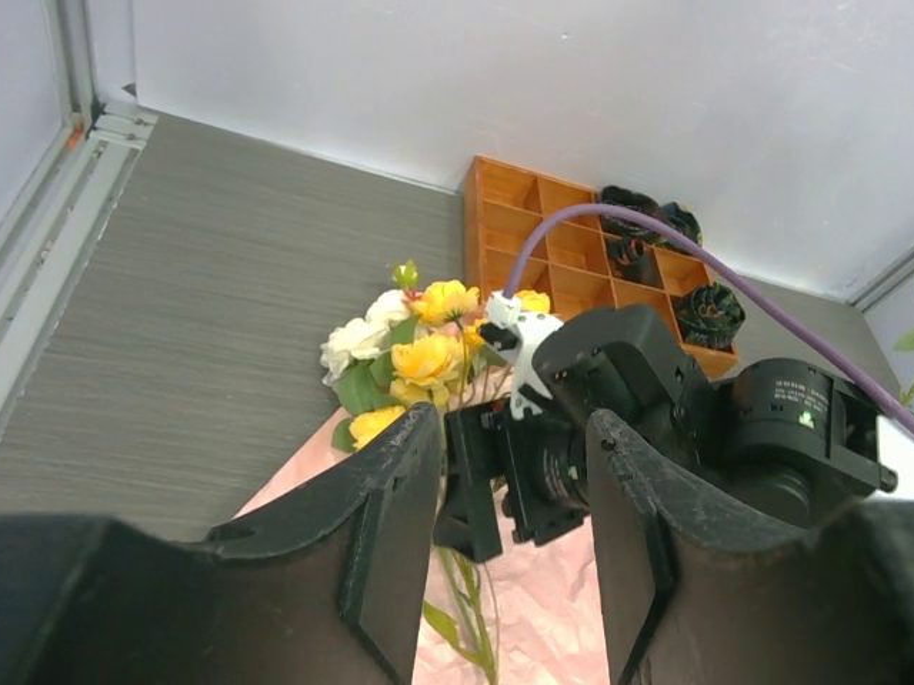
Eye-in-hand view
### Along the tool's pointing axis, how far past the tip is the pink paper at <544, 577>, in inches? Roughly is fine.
Approx. 4in.

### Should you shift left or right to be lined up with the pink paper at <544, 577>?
Right.

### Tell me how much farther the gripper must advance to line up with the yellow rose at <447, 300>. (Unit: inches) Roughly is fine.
Approx. 13in.

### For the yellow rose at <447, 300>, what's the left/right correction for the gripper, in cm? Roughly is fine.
Left: 7cm.

